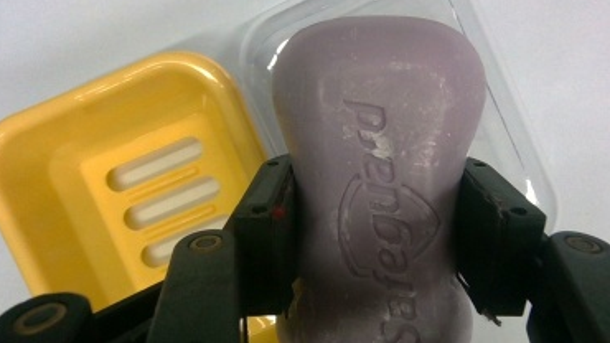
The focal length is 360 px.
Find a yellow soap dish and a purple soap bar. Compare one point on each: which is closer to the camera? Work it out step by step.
Yellow soap dish: at (114, 178), depth ≈ 14.7 cm
Purple soap bar: at (380, 178), depth ≈ 7.9 cm
Compare the depths: 7.9 < 14.7
Closer to the camera: purple soap bar
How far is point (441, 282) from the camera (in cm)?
8.1
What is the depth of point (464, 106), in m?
0.081
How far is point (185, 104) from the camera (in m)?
0.141
